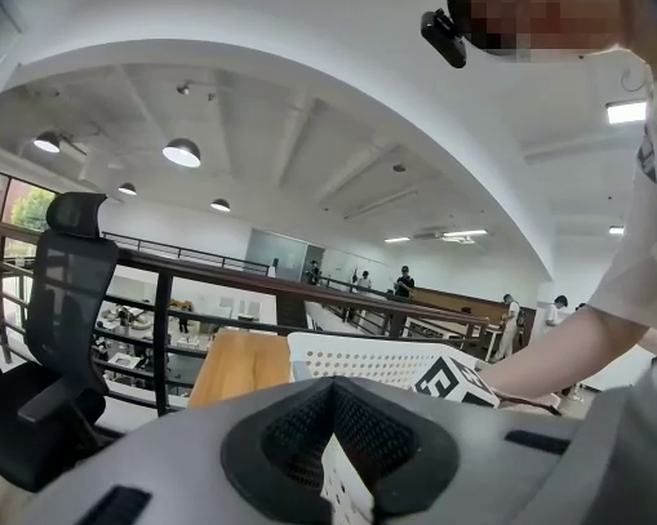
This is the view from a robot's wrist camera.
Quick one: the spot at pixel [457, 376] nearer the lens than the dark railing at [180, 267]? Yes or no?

yes

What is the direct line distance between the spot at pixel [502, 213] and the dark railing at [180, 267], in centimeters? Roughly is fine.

273 cm

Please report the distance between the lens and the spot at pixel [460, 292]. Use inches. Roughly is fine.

192 in

